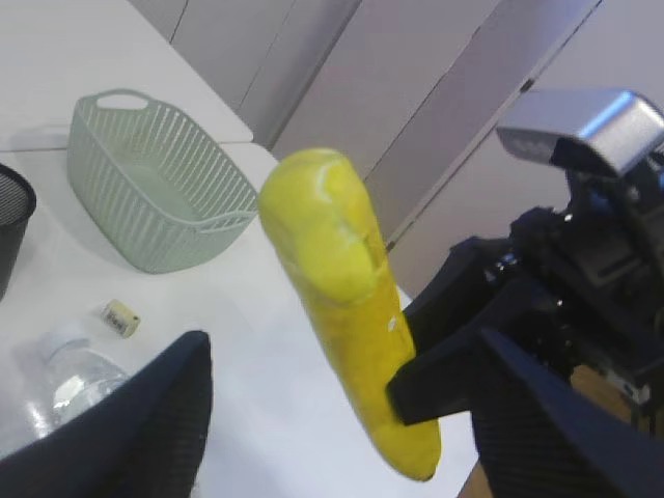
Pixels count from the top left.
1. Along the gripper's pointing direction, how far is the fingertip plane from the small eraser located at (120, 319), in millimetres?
About 310 mm.
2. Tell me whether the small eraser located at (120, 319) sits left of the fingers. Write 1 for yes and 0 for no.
1
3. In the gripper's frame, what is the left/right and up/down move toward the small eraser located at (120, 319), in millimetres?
Left: 199 mm, down: 172 mm.
